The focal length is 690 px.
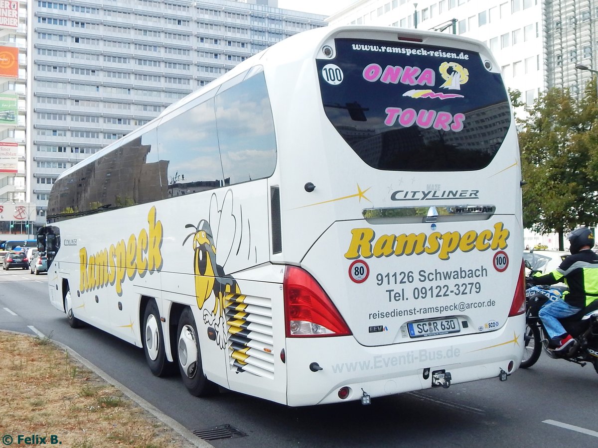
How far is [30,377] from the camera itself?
878cm

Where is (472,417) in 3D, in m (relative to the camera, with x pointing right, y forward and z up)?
(1.74, 6.89, -1.95)

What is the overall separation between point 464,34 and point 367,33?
2737 inches

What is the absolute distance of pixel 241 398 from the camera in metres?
7.97

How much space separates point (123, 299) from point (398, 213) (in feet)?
19.6

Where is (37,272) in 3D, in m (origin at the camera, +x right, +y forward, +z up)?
(-17.71, 46.38, -3.25)

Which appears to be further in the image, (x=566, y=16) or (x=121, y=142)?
(x=566, y=16)

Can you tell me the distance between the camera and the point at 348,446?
6004mm

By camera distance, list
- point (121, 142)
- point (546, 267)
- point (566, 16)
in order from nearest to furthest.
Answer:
point (121, 142) < point (546, 267) < point (566, 16)

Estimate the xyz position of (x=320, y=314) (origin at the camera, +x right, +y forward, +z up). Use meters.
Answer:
(0.17, 5.64, -0.74)

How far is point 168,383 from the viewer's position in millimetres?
8953

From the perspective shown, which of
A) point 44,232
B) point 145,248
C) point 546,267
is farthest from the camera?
point 44,232

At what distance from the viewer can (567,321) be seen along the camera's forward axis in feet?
27.4

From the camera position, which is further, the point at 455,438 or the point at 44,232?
the point at 44,232

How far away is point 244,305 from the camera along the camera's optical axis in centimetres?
636

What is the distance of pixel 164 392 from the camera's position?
27.6ft

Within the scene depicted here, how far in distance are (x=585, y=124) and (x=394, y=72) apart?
29538mm

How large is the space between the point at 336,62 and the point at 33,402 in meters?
4.83

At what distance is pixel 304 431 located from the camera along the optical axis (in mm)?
6516

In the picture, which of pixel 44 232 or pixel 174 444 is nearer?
pixel 174 444

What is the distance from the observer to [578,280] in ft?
27.0

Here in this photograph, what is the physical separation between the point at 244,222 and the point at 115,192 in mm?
5233

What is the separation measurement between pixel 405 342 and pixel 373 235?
98 centimetres
